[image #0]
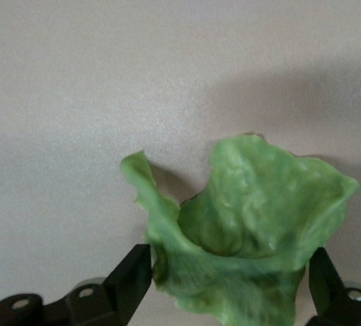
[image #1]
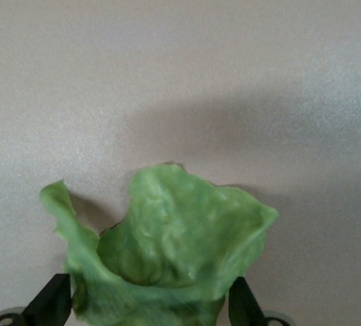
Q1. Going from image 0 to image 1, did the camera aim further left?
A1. No.

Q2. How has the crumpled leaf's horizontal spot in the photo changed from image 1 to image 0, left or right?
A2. Right.

